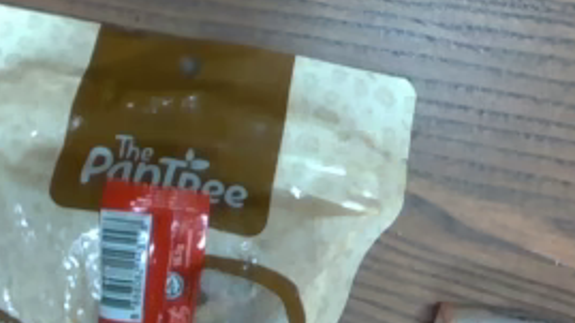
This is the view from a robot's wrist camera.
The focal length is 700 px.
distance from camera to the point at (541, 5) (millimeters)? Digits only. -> 244
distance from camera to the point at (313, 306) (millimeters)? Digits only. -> 238
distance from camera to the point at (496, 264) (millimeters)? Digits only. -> 255
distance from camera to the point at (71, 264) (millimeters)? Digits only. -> 221
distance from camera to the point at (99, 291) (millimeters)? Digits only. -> 221
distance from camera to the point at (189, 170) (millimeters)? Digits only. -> 225
